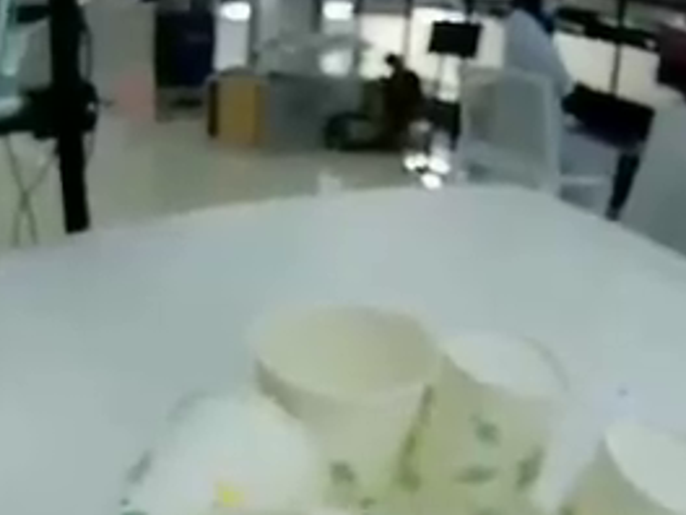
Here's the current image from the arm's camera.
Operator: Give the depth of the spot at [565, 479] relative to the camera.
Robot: 10.4 inches
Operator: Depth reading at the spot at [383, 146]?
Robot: 219.4 inches
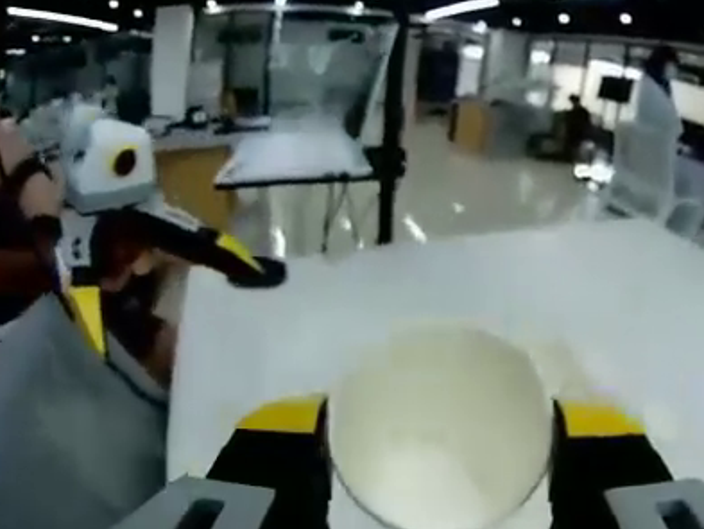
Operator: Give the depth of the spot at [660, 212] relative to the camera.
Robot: 57.8 inches
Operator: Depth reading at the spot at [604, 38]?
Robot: 160.3 inches
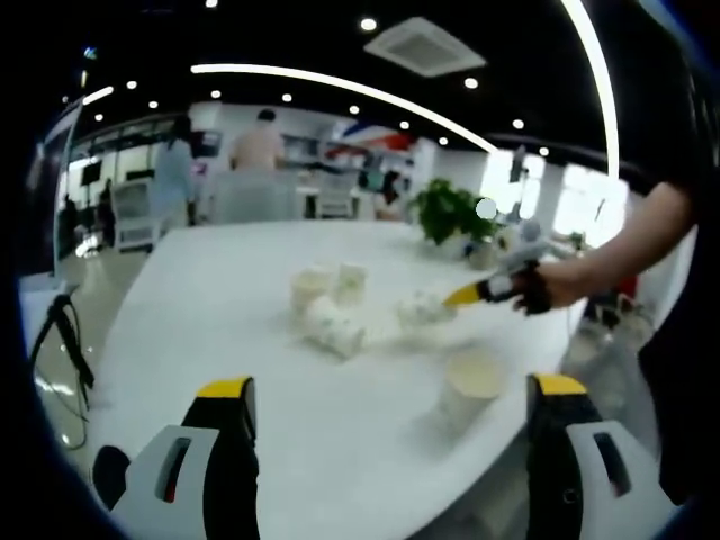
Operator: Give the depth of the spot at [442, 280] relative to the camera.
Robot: 27.8 inches
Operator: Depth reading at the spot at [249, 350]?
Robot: 12.2 inches
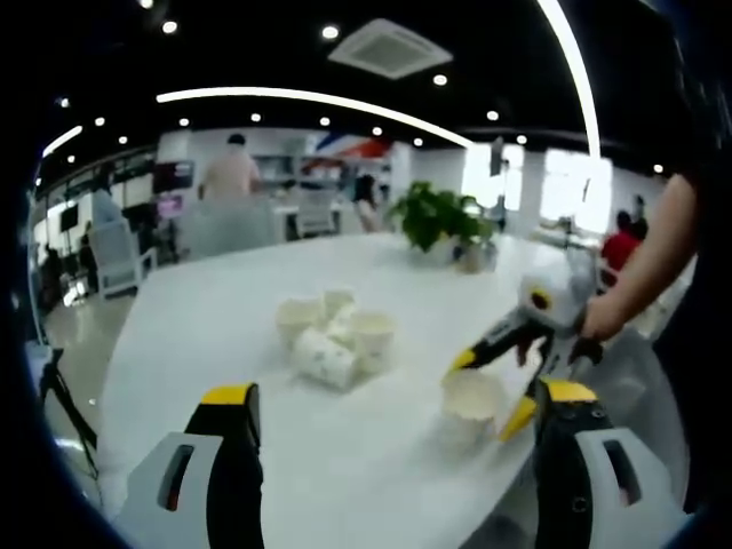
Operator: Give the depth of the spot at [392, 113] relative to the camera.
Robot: 146.6 inches
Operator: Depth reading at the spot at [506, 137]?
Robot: 176.4 inches
